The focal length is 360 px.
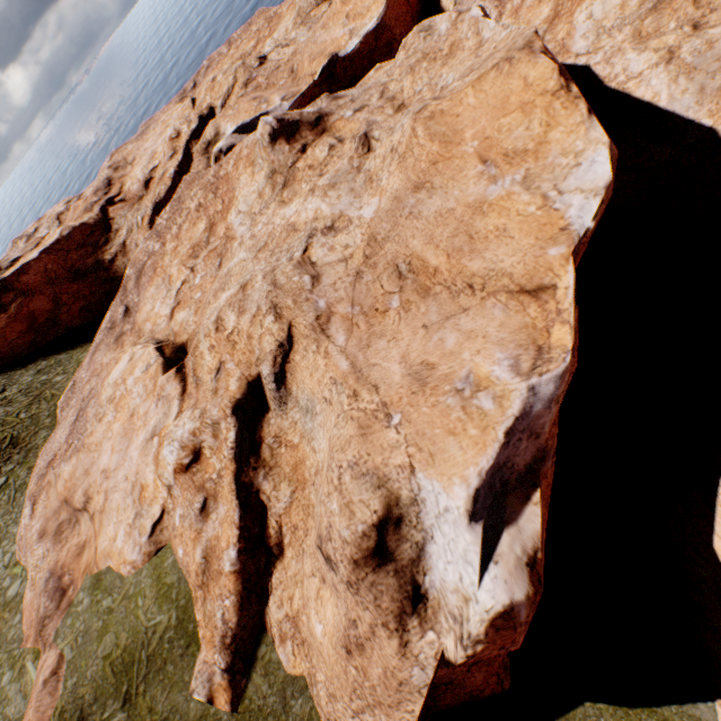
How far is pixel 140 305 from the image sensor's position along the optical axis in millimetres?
29906

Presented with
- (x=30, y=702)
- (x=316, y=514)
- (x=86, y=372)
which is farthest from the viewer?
(x=86, y=372)

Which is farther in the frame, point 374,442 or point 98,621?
point 98,621

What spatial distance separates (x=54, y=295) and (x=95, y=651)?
35.4 m

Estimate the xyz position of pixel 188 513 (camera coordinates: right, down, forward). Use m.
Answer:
(-8.03, 7.13, 16.84)

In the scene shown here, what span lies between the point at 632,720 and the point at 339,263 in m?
19.6

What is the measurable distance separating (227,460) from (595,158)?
1934cm

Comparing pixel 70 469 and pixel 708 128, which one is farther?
pixel 70 469

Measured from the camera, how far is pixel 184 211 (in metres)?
31.7

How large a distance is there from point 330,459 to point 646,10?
3220 cm

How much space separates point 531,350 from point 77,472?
26.7 m

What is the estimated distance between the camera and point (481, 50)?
20.5m

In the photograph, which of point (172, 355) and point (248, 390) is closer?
point (248, 390)

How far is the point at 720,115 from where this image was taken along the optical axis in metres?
18.4

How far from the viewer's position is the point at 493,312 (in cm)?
1367

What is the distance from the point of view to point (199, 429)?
57.2 feet

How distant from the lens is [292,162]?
26.6 meters

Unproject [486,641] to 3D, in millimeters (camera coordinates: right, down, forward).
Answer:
(3223, 7212, 9250)

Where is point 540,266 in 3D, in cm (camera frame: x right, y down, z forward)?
(627, -328, 1257)

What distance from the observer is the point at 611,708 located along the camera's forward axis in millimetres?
10969

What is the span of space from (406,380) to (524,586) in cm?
676

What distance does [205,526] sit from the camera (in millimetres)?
16266

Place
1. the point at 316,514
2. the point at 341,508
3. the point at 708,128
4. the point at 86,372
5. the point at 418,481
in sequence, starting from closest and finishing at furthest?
the point at 418,481 → the point at 341,508 → the point at 316,514 → the point at 708,128 → the point at 86,372
